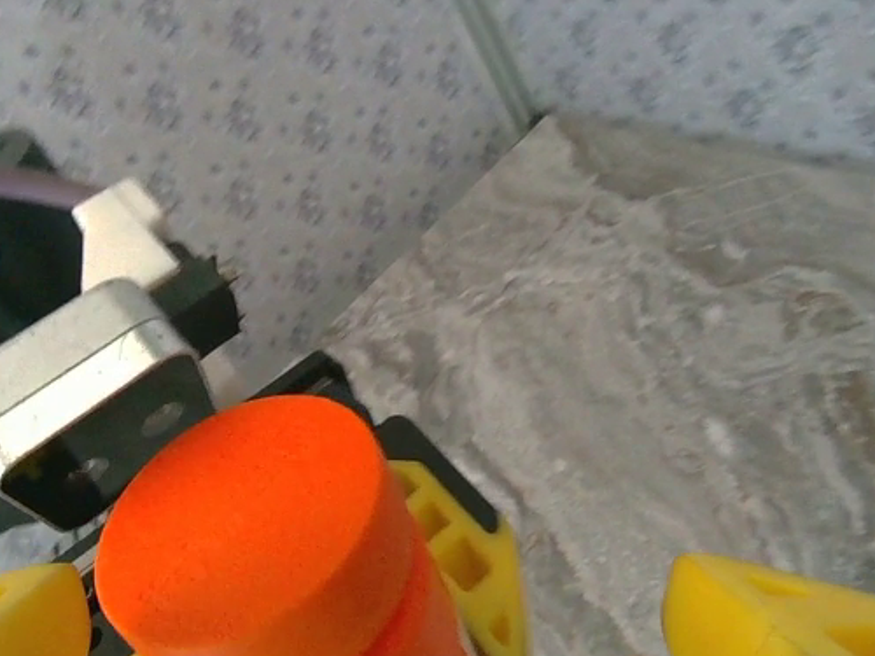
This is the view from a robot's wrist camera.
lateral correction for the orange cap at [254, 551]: Left
